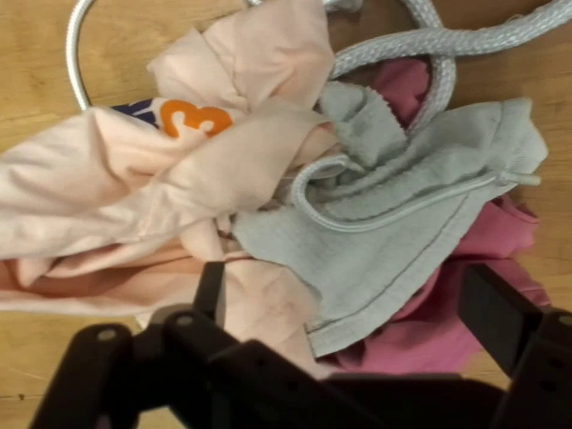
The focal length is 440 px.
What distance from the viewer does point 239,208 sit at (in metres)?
0.210

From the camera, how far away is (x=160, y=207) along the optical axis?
0.632ft

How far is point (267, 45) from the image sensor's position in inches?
9.56

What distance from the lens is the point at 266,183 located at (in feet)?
0.673

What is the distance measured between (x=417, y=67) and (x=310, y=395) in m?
0.223

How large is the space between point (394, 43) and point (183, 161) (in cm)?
13.9

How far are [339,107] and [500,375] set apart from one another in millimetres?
241

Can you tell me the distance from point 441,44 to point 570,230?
6.17 inches

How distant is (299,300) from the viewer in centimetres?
24.8

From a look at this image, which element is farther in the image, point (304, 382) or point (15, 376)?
point (15, 376)

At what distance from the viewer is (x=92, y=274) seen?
206mm

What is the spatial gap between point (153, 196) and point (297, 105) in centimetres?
8.2

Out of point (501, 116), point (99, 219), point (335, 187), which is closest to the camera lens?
point (99, 219)

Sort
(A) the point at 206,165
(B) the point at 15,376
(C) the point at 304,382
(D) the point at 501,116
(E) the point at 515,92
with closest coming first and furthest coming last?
(C) the point at 304,382
(A) the point at 206,165
(D) the point at 501,116
(E) the point at 515,92
(B) the point at 15,376

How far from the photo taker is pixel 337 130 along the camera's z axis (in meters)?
0.230

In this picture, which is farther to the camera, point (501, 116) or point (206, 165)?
point (501, 116)

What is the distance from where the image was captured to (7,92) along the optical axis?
289 millimetres

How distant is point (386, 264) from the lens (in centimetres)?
24.5

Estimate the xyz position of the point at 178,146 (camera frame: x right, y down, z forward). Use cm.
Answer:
(-5.4, -3.4, 21.5)

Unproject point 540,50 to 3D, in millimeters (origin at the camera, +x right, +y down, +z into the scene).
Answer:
(153, -99, 273)

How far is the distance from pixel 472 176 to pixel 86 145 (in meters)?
0.201

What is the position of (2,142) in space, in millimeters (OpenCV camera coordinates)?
(-201, -51, 299)

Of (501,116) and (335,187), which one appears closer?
(335,187)
